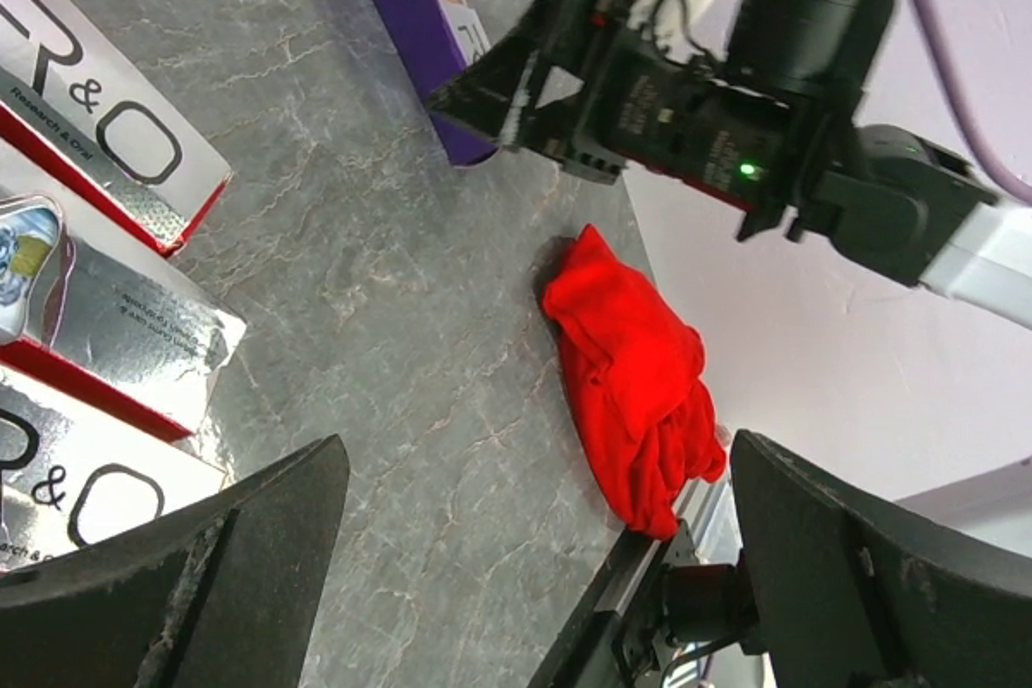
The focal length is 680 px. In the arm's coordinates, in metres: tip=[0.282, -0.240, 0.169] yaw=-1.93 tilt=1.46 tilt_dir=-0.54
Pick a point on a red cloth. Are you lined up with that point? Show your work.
Red cloth: at (632, 360)
Spot straight below the gripper: (144, 543)
Offset right in the image ≈ 0.304 m
Offset up in the image ≈ 0.193 m
Image right, in the arm's axes = (cos(yaw), sin(yaw)) = (cos(-1.93), sin(-1.93)) = (-0.352, -0.936)
Image up, in the arm's axes = (-sin(yaw), cos(yaw)) = (0.936, -0.352)
Move = offset right * image right + offset up * image up = 0.304 * (-0.352, -0.936) + 0.193 * (0.936, -0.352) = (0.074, -0.352) m
New position = tip + move = (0.282, -0.240) + (0.074, -0.352) = (0.356, -0.592) m
Length of the move = sqrt(0.074^2 + (-0.352)^2) = 0.360 m
Lined up (within 0.02 m)? 0.360 >= 0.02, so no
